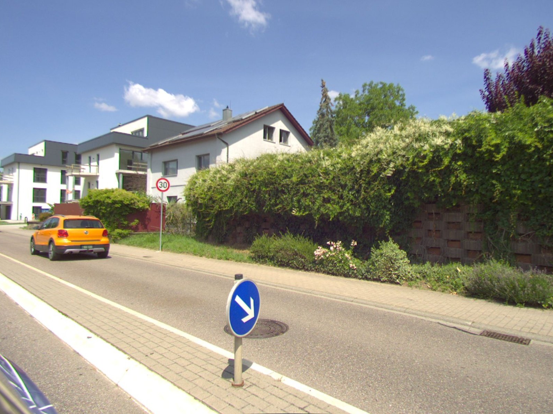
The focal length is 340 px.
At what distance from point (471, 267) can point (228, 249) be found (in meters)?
7.82

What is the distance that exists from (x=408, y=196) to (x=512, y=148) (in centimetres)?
229

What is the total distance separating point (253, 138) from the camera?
88.7 feet

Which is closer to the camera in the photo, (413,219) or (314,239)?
(413,219)

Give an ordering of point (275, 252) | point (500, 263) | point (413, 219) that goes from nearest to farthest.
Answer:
1. point (500, 263)
2. point (413, 219)
3. point (275, 252)

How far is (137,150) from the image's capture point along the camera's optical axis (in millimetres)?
45003

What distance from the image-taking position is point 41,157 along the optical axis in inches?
2569

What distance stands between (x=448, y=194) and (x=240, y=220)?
24.7 ft

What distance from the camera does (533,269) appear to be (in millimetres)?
6697

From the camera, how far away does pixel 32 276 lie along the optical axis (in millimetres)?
7519

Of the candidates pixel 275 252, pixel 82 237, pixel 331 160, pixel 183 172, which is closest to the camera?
pixel 331 160

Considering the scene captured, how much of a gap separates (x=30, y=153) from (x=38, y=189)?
12.7 metres

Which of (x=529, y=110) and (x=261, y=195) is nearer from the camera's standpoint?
(x=529, y=110)

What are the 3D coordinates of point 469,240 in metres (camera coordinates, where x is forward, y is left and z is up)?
(7.54, -4.33, -0.73)

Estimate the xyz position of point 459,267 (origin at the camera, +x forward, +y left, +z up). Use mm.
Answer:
(7113, -3863, -1246)

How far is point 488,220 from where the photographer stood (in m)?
7.26

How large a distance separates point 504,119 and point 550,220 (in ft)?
6.98

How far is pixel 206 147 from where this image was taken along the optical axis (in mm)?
26330

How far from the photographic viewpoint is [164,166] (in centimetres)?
3140

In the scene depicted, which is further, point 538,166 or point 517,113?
point 517,113

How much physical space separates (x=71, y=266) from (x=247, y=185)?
18.4ft

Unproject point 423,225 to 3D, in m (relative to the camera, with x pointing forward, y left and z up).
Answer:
(8.30, -3.60, -0.43)

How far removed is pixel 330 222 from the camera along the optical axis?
9.92 meters
